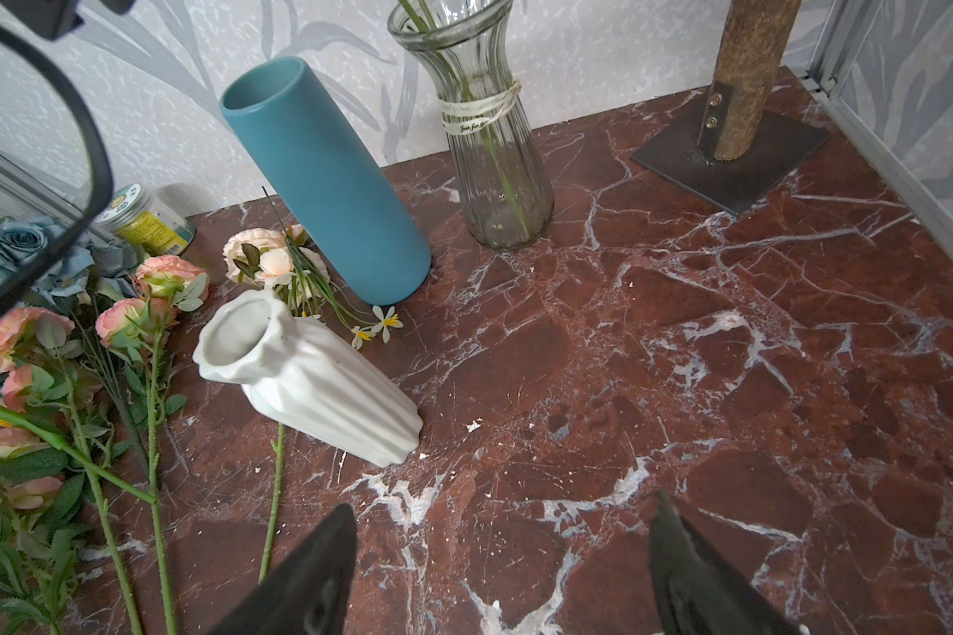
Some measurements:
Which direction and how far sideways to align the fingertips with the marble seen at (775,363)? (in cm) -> My estimate is 21.9 cm right.
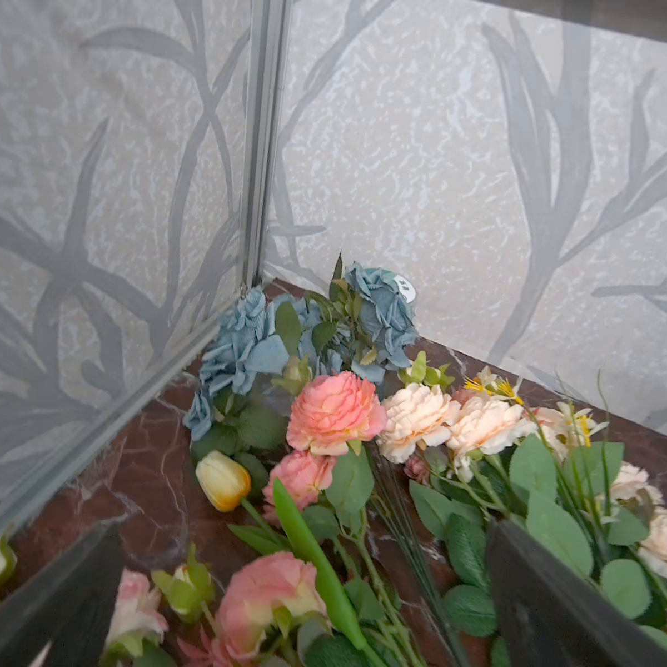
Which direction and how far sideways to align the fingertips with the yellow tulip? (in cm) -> My estimate is 6.1 cm left.
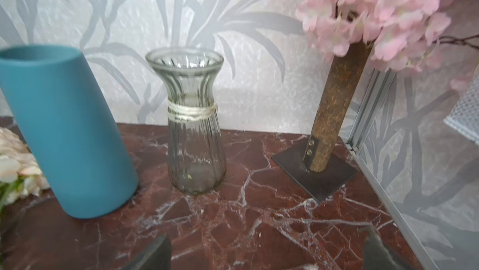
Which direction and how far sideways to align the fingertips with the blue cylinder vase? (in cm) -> My estimate is 22.5 cm left.
